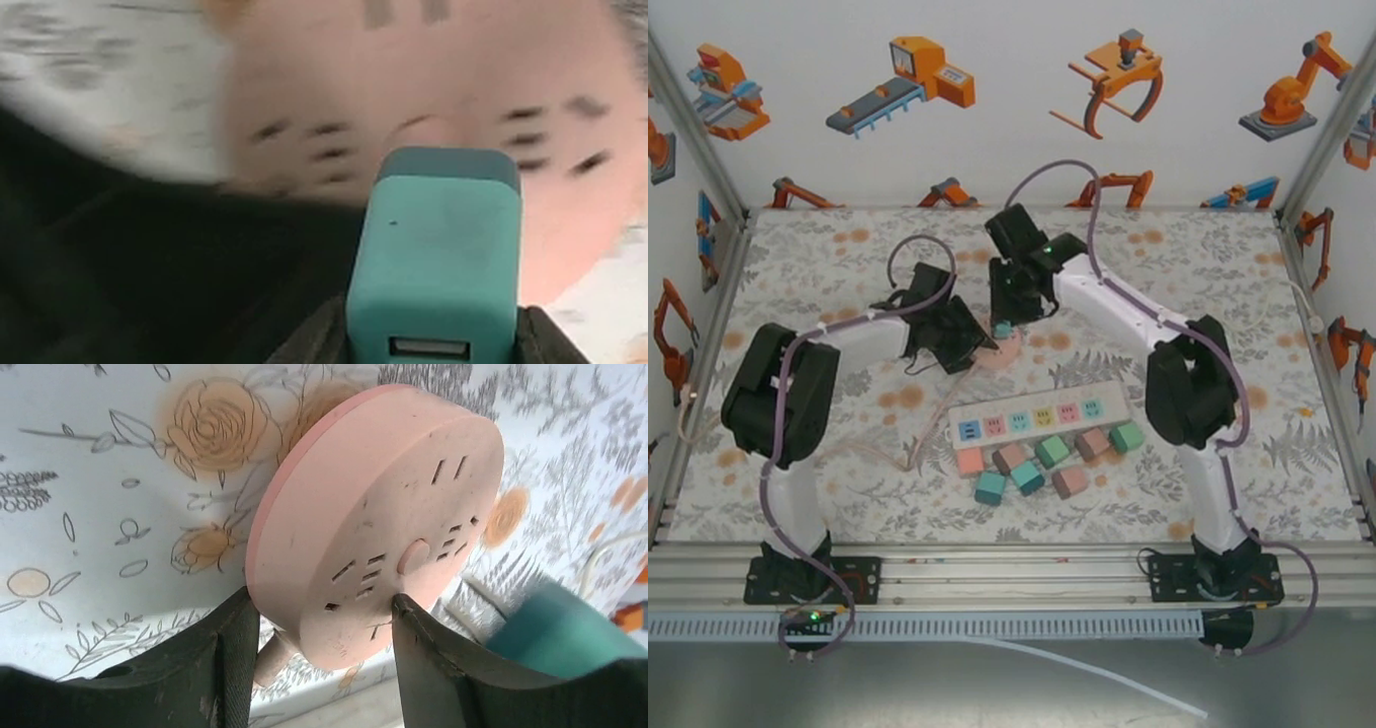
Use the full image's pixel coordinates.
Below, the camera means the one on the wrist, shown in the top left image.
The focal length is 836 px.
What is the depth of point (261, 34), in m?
0.186
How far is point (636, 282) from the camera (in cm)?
23.1
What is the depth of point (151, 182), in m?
0.147
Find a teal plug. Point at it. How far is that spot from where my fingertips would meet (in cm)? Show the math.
Where the fingertips would meet: pixel (434, 320), depth ≈ 14.9 cm
Teal plug: pixel (431, 280), depth ≈ 12.8 cm
Forward = object depth - fingertip depth = 12.8 - 14.9 = -2.1 cm
Right of the fingertips ≈ 0.0 cm
Down from the fingertips ≈ -0.9 cm
Distance = √(forward² + right² + down²) = √((-2.1)² + 0.0² + (-0.9)²) = 2.3 cm
